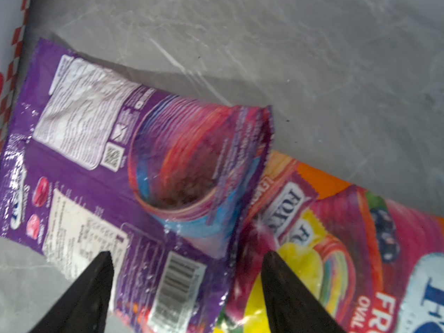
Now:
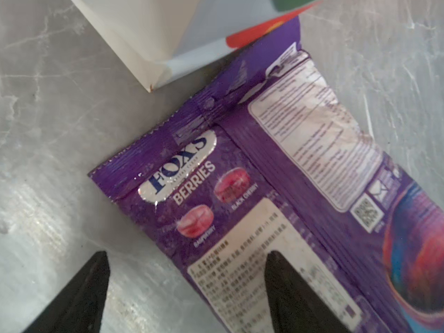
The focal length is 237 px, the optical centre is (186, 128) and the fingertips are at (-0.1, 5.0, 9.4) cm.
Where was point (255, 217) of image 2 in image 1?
[53, 206]
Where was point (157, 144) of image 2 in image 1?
[1, 193]
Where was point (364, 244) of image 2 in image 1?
[115, 182]
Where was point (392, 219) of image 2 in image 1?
[132, 148]
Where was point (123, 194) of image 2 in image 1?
[8, 232]
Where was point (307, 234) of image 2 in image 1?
[79, 198]
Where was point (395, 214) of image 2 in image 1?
[136, 142]
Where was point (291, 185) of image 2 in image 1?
[66, 169]
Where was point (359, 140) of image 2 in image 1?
[101, 102]
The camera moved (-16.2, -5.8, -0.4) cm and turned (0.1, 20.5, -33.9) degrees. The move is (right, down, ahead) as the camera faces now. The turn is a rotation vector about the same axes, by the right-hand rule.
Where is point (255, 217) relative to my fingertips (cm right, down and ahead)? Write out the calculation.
Same point in image 1: (53, 206)
Lens distortion: small
With the camera's turn undone = (53, 206) rotated by (-0.1, -20.5, 33.9) degrees = (-124, 84)
Disparity in x = -124 - 255 = -379 px
Pixels from centre = -124 - 186 = -310 px
Depth = (focal length * move right - pixels from centre * move ahead) / disparity = (237 * (-16.2) - (-310) * (-0.4)) / (-379) = (-3839.4 - 124) / (-379) = -3963.4 / (-379) = 10.5 cm
Right of the camera ≈ 3.1 cm
Down from the camera ≈ 3.7 cm
From the fingertips = (right, down, depth) - fingertips = (3.1, 3.7, 10.5) - (-0.1, 5.0, 9.4) = (3.2, -1.3, 1.1) cm
If I closed now, would that point be between the fingertips? maybe
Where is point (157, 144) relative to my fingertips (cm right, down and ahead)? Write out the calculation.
Same point in image 1: (1, 193)
Lens distortion: small
With the camera's turn undone = (1, 193) rotated by (-0.1, -20.5, 33.9) degrees = (-206, 20)
Disparity in x = -206 - 157 = -363 px
Pixels from centre = -206 - 186 = -392 px
Depth = (focal length * move right - pixels from centre * move ahead) / disparity = (237 * (-16.2) - (-392) * (-0.4)) / (-363) = (-3839.4 - 156.8) / (-363) = -3996.2 / (-363) = 11.0 cm
Right of the camera = (x - centre x) * depth / focal length = (157 - 186) * 11.0 / 237 = -1.3 cm
Down from the camera = (y - centre y) * depth / focal length = (144 - 128) * 11.0 / 237 = 0.7 cm
From the fingertips = (right, down, depth) - fingertips = (-1.3, 0.7, 11.0) - (-0.1, 5.0, 9.4) = (-1.2, -4.3, 1.6) cm
If I closed now, would that point be between the fingertips? no
